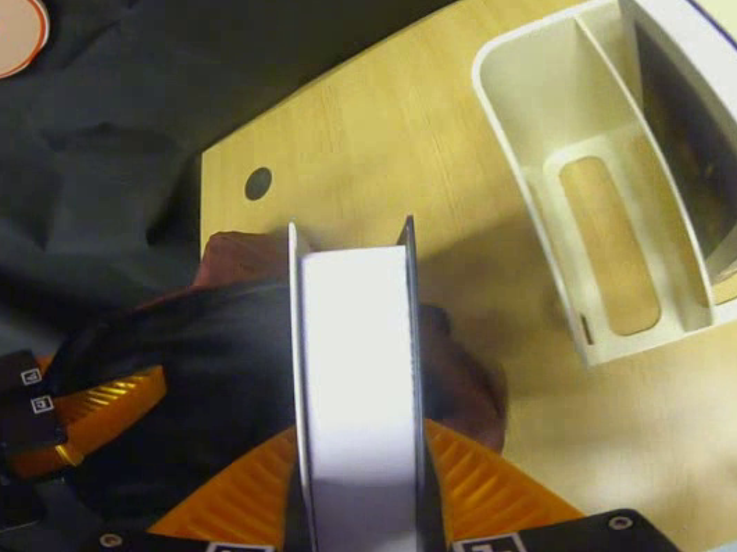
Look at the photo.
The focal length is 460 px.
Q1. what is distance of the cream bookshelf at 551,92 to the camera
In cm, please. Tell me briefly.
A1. Around 29.3 cm.

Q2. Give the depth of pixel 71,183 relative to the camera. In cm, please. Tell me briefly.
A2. Estimated at 62.1 cm.

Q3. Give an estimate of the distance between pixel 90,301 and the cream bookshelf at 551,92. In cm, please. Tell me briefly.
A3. Close to 73.2 cm.

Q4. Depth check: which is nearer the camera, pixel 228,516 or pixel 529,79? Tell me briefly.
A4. Pretty sure it's pixel 228,516.

